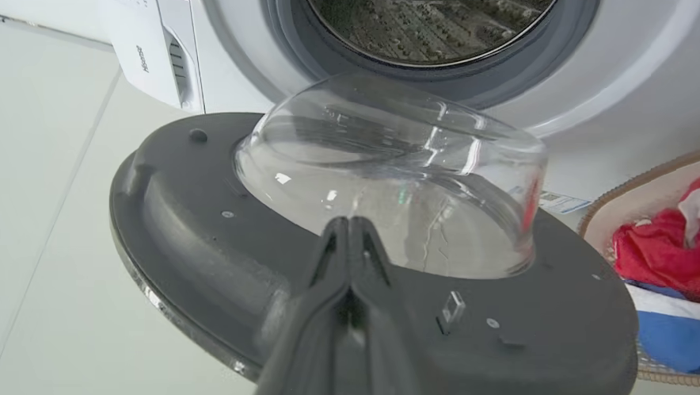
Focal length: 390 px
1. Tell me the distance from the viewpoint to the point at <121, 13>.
18.8 inches
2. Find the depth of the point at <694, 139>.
19.4 inches
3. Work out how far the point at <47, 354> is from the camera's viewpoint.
32.3 inches
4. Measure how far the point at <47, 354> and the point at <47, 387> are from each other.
2.7 inches
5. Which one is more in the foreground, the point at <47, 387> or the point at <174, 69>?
the point at <174, 69>
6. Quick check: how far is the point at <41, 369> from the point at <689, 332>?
44.7 inches
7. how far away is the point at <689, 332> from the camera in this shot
16.0 inches
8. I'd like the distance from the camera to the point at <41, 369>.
32.1 inches
